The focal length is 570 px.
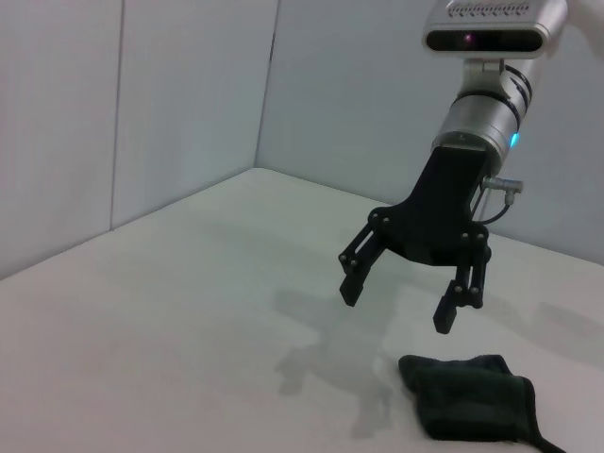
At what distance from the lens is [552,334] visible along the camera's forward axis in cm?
63.6

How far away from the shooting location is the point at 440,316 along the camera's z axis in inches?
16.47

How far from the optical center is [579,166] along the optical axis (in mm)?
825

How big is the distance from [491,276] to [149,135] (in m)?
0.465

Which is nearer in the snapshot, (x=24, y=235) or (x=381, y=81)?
(x=24, y=235)

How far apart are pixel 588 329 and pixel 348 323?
294 millimetres

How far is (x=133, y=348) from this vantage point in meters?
0.481

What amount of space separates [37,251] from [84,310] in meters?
0.099

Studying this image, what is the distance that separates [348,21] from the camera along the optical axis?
2.839ft

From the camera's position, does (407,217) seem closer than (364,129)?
Yes

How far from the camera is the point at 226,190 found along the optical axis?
0.864 meters

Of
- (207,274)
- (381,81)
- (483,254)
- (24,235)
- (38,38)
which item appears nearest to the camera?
(483,254)

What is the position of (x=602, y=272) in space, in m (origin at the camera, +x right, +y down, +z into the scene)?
(0.441, 0.062, 0.835)

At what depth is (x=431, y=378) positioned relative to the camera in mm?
479

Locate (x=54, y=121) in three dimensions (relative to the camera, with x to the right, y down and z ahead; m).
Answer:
(-0.224, -0.100, 0.538)

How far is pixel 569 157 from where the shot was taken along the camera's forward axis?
2.710ft

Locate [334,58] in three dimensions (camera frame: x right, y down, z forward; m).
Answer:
(0.060, -0.263, 0.891)

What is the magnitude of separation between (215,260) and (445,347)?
0.873 ft

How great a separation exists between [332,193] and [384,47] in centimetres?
23.9

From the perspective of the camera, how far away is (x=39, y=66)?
19.65 inches

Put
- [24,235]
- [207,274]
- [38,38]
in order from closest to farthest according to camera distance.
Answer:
[38,38], [24,235], [207,274]

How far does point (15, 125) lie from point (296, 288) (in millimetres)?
314

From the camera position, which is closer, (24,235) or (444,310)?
(444,310)
